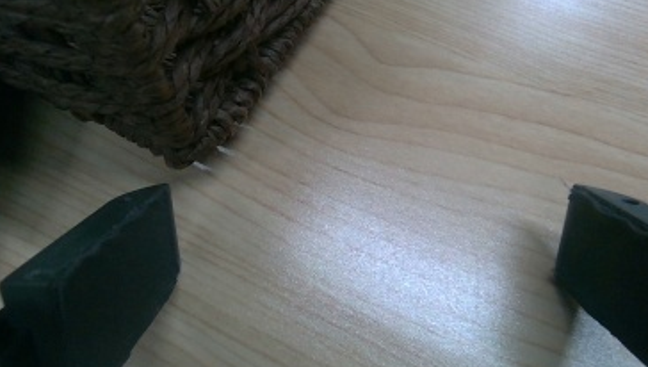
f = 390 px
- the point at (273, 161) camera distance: 110 millimeters
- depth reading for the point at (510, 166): 108 millimeters
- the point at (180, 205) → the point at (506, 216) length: 87 millimeters
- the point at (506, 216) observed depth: 102 millimeters
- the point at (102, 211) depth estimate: 72 millimeters
